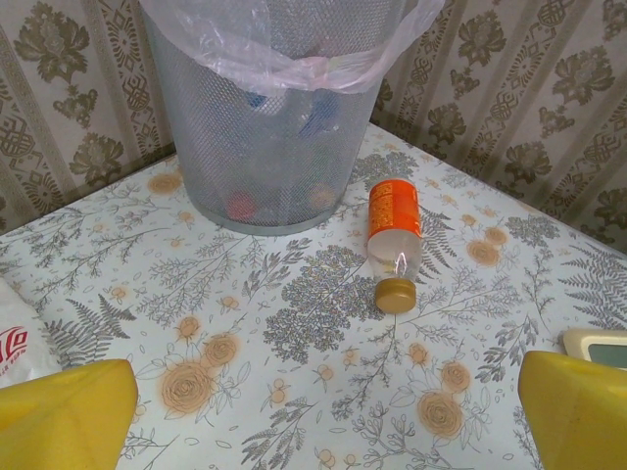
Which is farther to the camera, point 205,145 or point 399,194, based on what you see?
point 399,194

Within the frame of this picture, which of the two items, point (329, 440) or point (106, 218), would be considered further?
point (106, 218)

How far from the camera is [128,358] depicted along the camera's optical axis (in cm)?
33.2

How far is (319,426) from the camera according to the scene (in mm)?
313

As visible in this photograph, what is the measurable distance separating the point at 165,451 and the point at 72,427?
0.26 m

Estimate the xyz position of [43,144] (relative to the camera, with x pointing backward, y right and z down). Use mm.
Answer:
(-410, -297, -99)

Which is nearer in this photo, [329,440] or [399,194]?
[329,440]

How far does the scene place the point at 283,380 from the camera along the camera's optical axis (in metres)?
0.34

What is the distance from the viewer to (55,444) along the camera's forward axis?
69 mm

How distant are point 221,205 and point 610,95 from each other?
500 millimetres

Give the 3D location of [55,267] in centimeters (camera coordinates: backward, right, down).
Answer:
(-38.4, -26.6, 3.3)

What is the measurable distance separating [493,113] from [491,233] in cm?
20.7

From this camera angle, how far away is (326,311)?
388 mm

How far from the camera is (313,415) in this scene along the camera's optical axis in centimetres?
31.8

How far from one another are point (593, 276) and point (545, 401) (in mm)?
480

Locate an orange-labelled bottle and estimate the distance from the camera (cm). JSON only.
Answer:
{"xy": [394, 220], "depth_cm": 40.4}

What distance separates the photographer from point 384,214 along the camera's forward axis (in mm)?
415

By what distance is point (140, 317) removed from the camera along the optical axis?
1.177ft
